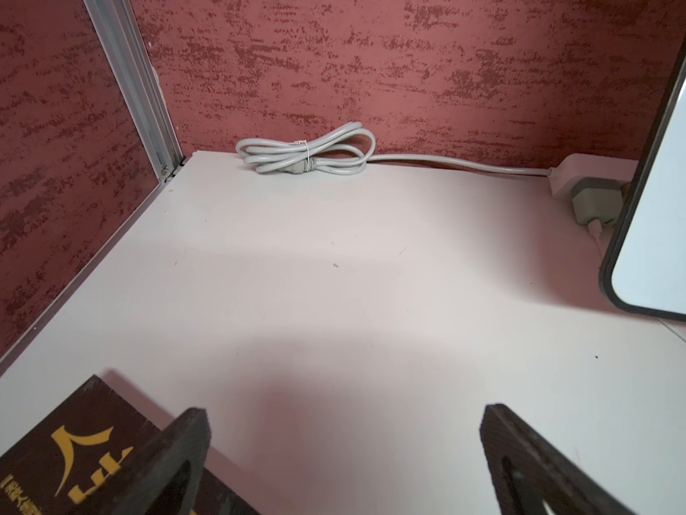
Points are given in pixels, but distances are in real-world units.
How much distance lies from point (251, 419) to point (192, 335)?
82mm

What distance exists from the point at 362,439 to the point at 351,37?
0.388 meters

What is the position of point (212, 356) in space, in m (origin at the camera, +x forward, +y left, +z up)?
(0.218, 0.097, -0.069)

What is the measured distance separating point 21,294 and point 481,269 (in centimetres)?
43.8

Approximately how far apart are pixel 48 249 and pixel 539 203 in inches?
22.09

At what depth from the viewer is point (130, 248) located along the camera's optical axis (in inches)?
11.39

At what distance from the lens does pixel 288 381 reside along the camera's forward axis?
0.682 feet

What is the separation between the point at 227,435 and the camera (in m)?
0.184

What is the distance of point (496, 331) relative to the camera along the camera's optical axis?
243 mm

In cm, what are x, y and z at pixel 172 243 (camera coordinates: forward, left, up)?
(29.6, 17.3, 1.3)

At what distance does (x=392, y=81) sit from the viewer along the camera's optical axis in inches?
14.53

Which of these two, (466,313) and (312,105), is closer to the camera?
(466,313)

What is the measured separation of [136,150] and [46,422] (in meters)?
0.343

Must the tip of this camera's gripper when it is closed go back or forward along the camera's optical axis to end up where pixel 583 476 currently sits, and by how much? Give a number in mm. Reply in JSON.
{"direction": "back", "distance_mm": 31}

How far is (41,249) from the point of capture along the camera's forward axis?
285 millimetres

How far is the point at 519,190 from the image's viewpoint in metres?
0.393

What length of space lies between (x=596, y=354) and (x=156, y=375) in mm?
339

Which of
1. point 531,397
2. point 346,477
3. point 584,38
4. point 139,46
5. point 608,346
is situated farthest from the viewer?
point 139,46

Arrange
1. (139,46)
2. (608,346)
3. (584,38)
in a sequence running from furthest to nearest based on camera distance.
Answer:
(139,46) > (584,38) > (608,346)

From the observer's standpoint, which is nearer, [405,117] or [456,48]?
[456,48]

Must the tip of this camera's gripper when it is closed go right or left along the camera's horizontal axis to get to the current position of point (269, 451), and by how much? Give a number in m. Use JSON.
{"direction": "left", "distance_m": 0.046}

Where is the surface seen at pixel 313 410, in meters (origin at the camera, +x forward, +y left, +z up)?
(0.196, 0.020, -0.097)

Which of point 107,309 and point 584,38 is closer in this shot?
point 107,309

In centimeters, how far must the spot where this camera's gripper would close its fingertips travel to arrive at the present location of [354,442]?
10.7

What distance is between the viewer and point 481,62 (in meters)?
0.348

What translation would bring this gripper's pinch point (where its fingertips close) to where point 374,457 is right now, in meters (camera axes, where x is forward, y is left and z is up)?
(0.083, -0.018, -0.066)

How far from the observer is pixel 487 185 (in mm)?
398
